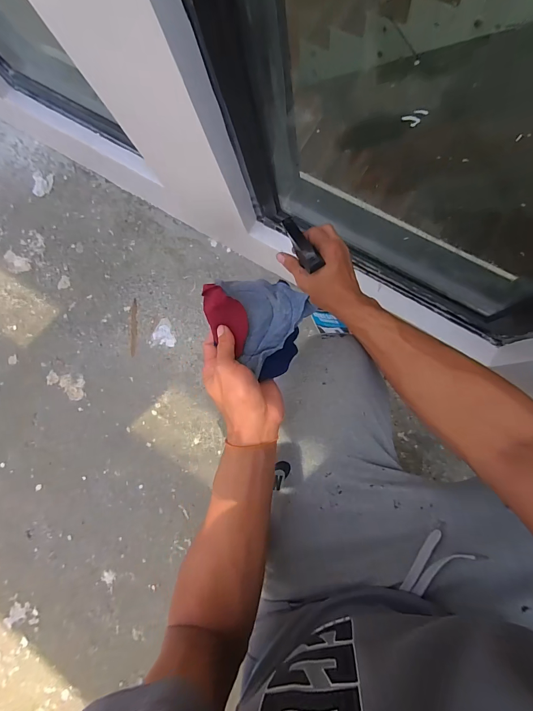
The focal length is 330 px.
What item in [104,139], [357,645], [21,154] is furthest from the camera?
[21,154]

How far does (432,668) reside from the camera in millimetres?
221

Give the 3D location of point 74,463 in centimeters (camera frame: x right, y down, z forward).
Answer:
(-47.7, 26.9, 81.4)

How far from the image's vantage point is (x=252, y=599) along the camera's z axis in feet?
1.081

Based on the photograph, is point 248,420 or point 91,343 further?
point 91,343

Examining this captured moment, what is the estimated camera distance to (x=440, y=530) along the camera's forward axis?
37.5 centimetres

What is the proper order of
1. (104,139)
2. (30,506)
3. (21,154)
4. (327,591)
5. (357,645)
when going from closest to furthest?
(357,645) → (327,591) → (104,139) → (30,506) → (21,154)

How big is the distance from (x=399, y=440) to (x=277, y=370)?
0.450 m

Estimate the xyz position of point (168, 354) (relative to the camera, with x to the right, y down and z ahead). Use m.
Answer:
(-0.241, -0.003, 0.811)

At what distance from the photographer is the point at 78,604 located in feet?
2.596

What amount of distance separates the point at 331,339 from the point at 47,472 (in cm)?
81.3

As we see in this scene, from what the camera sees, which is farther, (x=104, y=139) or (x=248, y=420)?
(x=104, y=139)

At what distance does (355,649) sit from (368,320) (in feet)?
0.992

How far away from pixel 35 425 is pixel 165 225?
612 mm

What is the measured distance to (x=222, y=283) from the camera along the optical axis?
0.385m

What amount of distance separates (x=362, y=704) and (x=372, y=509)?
19.9 centimetres

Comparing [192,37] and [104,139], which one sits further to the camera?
[104,139]

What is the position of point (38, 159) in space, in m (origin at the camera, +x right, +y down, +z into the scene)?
(-0.630, -0.541, 0.908)

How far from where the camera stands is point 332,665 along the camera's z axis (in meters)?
0.229

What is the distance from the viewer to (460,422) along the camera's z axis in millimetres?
309

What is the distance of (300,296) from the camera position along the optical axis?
0.380 meters

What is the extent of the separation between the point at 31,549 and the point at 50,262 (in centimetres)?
72.7

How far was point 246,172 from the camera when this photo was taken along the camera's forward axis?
1.710 feet
